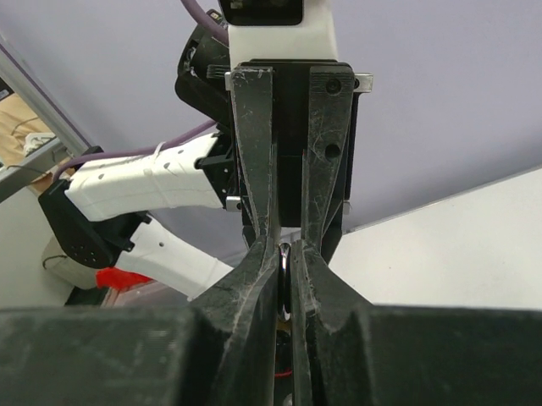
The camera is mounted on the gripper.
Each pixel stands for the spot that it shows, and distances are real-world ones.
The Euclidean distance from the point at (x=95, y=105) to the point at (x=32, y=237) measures 89.8 inches.
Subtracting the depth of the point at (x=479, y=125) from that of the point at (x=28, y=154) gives 6.9 inches.
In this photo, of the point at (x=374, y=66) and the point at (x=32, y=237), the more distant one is the point at (x=32, y=237).
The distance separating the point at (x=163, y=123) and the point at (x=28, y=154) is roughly 14.6 inches.
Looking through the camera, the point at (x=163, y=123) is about 26.4 inches away.
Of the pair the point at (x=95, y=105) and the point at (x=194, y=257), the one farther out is the point at (x=95, y=105).
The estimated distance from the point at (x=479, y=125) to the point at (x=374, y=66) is 9.2 inches.
